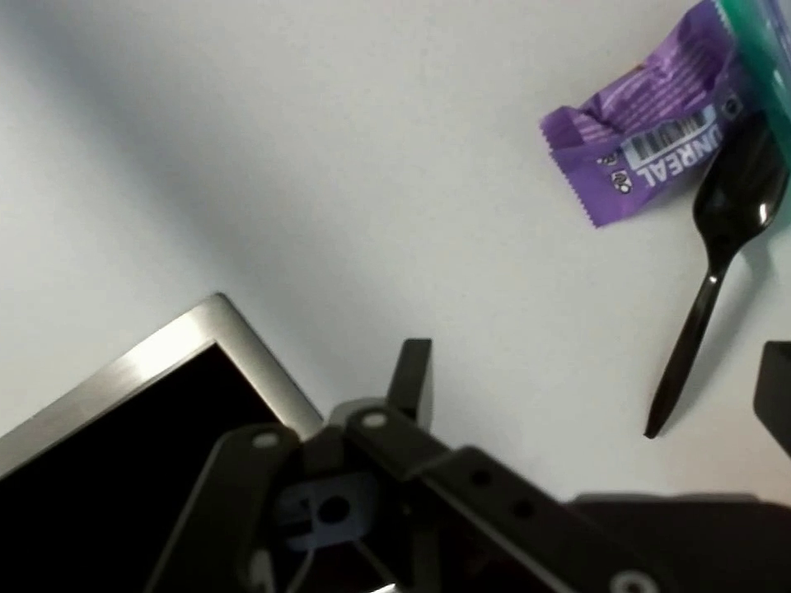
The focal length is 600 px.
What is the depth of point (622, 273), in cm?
24.2
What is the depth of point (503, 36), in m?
0.214
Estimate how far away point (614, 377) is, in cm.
26.0
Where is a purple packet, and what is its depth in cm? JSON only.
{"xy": [645, 130], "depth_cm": 20.8}
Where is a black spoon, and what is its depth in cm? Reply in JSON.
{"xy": [744, 184], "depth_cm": 21.1}
